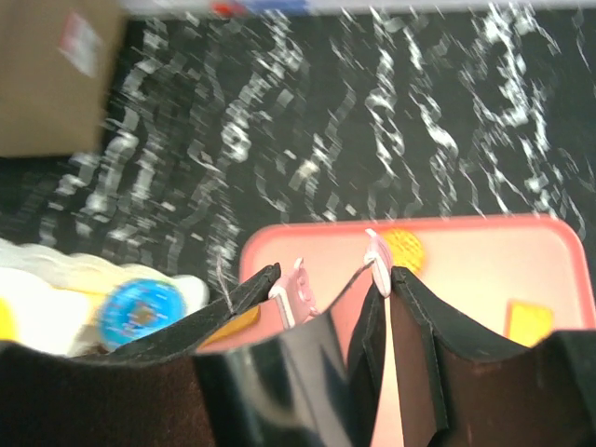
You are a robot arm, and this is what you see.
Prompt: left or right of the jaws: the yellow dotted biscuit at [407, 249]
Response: Right.

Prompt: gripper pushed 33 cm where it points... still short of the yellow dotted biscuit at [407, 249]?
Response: No.

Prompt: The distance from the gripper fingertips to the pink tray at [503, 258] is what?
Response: Around 10.2 in.

